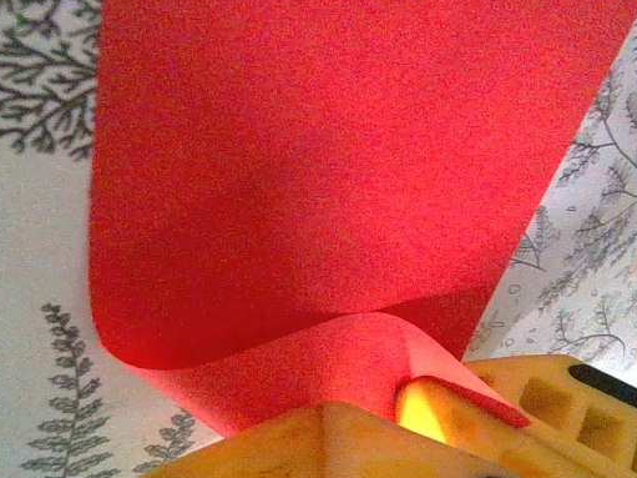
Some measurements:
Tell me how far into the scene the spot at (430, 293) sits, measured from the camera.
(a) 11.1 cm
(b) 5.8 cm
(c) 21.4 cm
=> a
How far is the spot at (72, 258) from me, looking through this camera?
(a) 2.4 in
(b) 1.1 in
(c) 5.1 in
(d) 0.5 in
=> a
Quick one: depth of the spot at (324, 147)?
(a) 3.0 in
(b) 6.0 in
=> a
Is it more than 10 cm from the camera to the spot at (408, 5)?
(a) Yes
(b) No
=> b
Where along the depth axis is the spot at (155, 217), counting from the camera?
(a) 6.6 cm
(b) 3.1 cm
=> a
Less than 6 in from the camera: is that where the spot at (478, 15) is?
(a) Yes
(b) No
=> a
